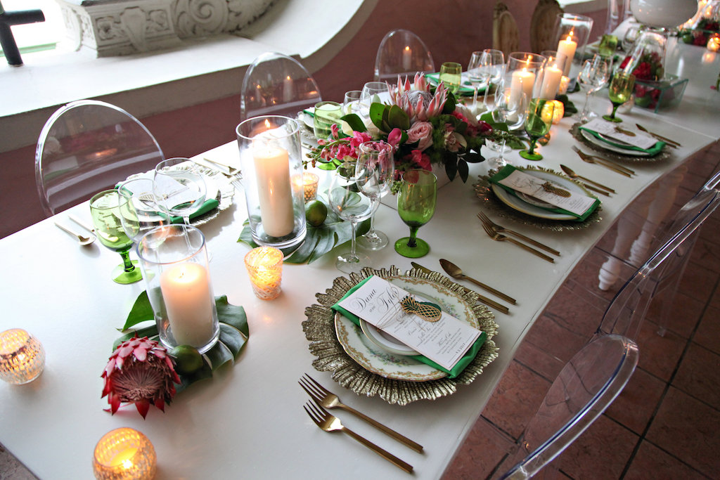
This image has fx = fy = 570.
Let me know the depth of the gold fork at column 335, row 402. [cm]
87.5
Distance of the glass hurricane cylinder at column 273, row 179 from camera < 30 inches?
No.
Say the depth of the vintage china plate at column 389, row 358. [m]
0.924
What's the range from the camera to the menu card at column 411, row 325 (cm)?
97.3
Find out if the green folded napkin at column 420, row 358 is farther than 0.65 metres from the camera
Yes.
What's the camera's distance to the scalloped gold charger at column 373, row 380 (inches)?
35.0
